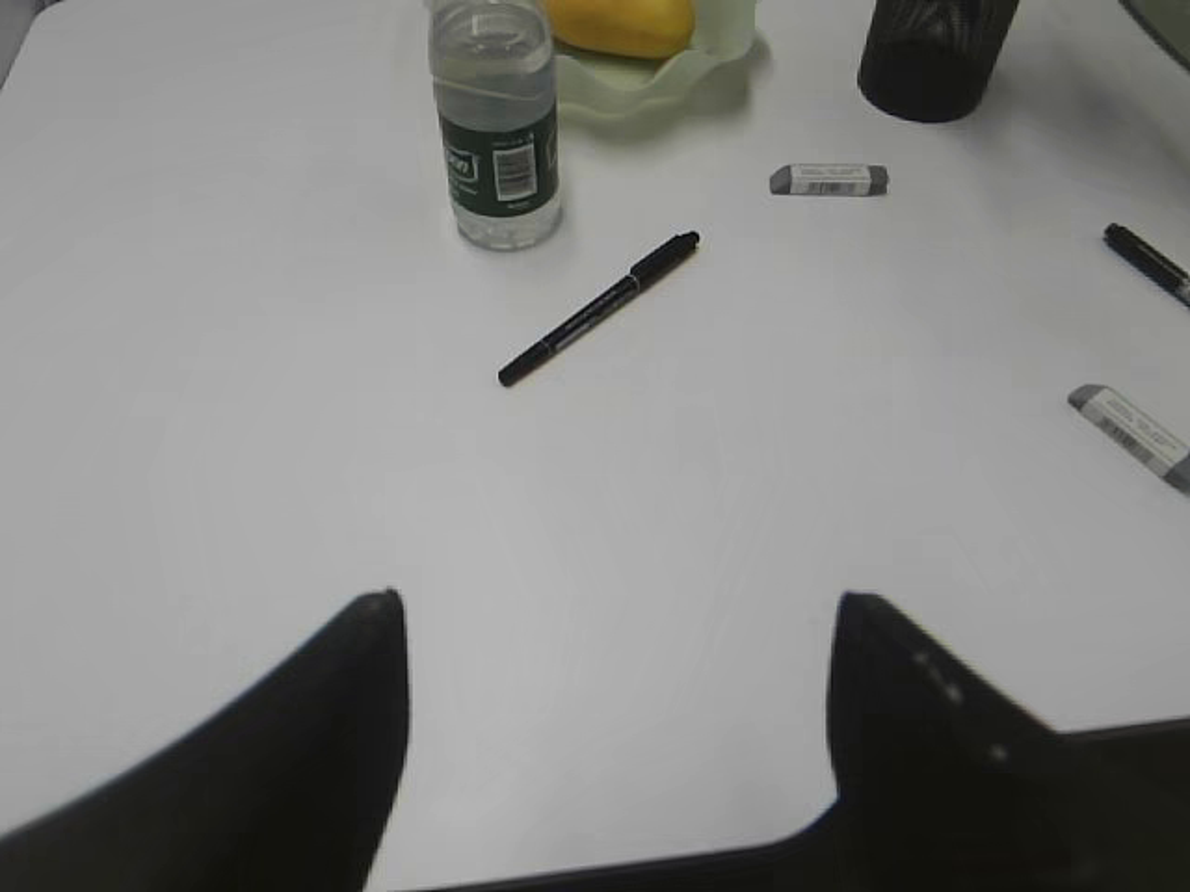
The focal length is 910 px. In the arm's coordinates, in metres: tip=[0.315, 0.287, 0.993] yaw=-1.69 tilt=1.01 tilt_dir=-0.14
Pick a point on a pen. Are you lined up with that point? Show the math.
Pen: at (679, 246)
Spot straight below the gripper: below the picture
Gap right in the picture ≈ 0.045 m
Gap up in the picture ≈ 0.321 m
Picture right, in the arm's axes = (cos(yaw), sin(yaw)) = (cos(-1.69), sin(-1.69)) = (-0.119, -0.993)
Picture up, in the arm's axes = (-sin(yaw), cos(yaw)) = (0.993, -0.119)
Move = gap right * picture right + gap up * picture up = 0.045 * (-0.119, -0.993) + 0.321 * (0.993, -0.119) = (0.313, -0.083) m
Goal = tip + move = (0.315, 0.287) + (0.313, -0.083) = (0.628, 0.204) m
Distance to move = sqrt(0.313^2 + (-0.083)^2) = 0.324 m
Lined up (within 0.02 m)? 0.324 >= 0.02, so no
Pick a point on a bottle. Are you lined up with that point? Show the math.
Bottle: at (489, 45)
Spot straight below the gripper: below the picture
Gap right in the picture ≈ -0.050 m
Gap up in the picture ≈ 0.337 m
Picture right, in the arm's axes = (cos(yaw), sin(yaw)) = (cos(-1.69), sin(-1.69)) = (-0.119, -0.993)
Picture up, in the arm's axes = (-sin(yaw), cos(yaw)) = (0.993, -0.119)
Move = gap right * picture right + gap up * picture up = -0.050 * (-0.119, -0.993) + 0.337 * (0.993, -0.119) = (0.341, 0.010) m
Goal = tip + move = (0.315, 0.287) + (0.341, 0.010) = (0.656, 0.297) m
Distance to move = sqrt(0.341^2 + 0.010^2) = 0.341 m
Lined up (within 0.02 m)? 0.341 >= 0.02, so no
